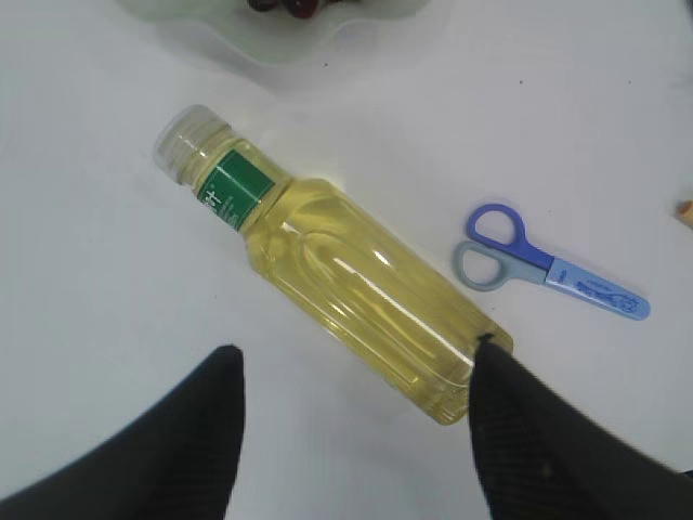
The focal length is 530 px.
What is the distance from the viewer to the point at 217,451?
99mm

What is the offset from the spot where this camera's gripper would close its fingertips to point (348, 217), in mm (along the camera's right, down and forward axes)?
(-2, -44, 140)

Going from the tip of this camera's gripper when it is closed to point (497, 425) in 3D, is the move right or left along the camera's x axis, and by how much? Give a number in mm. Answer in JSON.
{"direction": "right", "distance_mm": 26}

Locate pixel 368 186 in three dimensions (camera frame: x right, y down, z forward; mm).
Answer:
(13, -33, 315)

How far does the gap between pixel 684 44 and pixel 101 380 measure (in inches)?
15.67

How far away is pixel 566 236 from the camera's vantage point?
323 millimetres

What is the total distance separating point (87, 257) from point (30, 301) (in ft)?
0.133

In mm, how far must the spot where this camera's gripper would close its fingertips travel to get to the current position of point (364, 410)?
212

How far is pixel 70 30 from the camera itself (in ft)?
0.989

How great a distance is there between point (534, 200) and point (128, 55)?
250mm

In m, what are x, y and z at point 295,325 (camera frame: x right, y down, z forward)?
(-0.031, 0.049, 0.316)

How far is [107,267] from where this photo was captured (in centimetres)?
30.8

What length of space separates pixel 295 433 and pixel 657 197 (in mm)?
260

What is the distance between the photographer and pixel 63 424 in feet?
1.021

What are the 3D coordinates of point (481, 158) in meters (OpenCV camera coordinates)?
(0.080, -0.050, 0.318)

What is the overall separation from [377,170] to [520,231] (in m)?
0.092

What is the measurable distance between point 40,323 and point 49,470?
8.6cm

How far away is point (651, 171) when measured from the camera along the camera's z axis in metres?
0.324

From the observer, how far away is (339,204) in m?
0.261

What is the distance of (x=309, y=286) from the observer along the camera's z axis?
0.259 meters

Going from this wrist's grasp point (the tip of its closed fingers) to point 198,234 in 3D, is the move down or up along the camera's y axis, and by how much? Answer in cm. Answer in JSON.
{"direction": "up", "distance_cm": 3.6}

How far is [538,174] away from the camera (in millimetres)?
320
